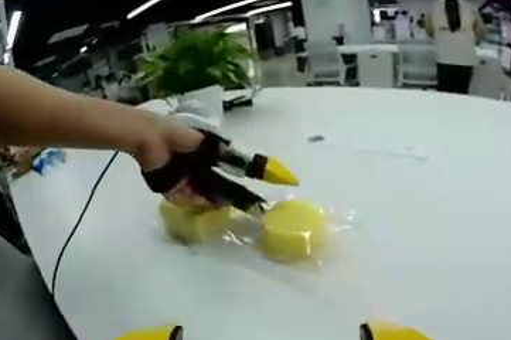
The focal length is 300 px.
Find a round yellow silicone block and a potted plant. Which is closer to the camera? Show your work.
Round yellow silicone block: at (293, 235), depth: about 33.1 cm
Potted plant: at (203, 63), depth: about 81.5 cm
Compare the depths: 33.1 < 81.5
Closer to the camera: round yellow silicone block
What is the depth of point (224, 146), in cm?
36.2
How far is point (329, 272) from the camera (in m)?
0.32
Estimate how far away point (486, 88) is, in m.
2.20
